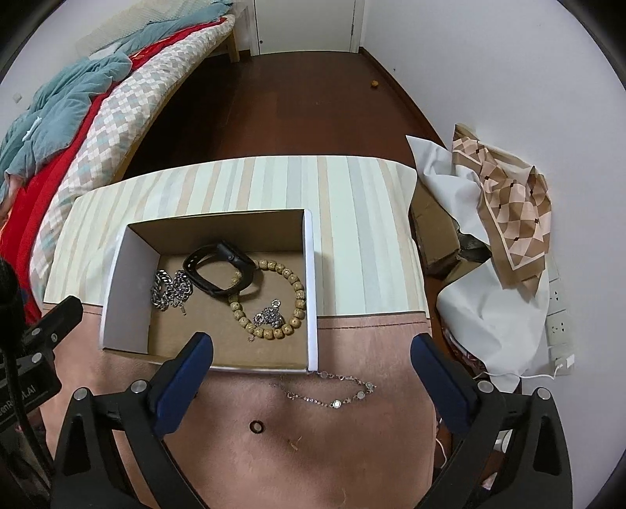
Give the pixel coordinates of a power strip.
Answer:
(557, 313)

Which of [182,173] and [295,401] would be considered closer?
[295,401]

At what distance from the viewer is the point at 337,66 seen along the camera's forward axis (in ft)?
4.30

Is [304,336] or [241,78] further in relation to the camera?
[241,78]

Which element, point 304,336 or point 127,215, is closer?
point 304,336

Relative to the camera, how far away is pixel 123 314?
0.17m

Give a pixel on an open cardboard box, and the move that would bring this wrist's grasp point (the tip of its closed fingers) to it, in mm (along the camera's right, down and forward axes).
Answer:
(310, 274), offset (-1, -31, 33)

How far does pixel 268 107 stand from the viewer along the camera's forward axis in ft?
3.46

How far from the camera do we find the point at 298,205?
0.27 meters

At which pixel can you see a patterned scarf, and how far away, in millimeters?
(508, 203), 461 millimeters

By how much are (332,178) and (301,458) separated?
12.23 inches

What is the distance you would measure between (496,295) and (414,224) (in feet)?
1.21

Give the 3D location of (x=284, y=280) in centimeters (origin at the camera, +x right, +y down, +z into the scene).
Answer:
(-2.6, 1.4, 23.4)

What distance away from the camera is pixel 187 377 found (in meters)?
0.08

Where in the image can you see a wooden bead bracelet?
(289, 297)

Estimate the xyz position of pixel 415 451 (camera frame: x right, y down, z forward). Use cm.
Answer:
(10.4, 18.3, 17.0)

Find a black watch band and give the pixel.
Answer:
[219, 274]

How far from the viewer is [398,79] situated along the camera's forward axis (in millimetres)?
1086

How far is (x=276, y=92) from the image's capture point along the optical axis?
112.7 centimetres

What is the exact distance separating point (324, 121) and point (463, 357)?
1103 millimetres

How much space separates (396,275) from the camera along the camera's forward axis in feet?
0.79

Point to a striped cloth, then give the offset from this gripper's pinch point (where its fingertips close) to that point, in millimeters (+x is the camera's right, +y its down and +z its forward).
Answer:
(352, 219), offset (45, -89, 134)

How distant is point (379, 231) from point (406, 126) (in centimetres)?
110.0
